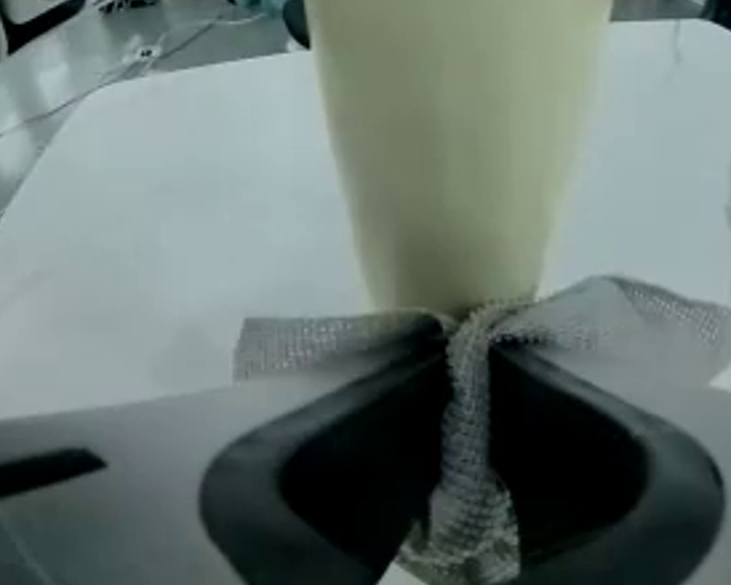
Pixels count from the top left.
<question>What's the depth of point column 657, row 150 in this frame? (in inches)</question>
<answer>Approximately 7.9 inches</answer>
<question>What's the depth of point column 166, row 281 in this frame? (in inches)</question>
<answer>Approximately 7.8 inches</answer>
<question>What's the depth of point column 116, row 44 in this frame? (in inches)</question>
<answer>Approximately 96.2 inches</answer>
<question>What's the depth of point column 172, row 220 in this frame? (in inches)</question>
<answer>Approximately 8.7 inches</answer>
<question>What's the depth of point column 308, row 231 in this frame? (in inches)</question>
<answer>Approximately 8.1 inches</answer>
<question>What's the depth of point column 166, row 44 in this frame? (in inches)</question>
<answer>Approximately 90.5 inches</answer>
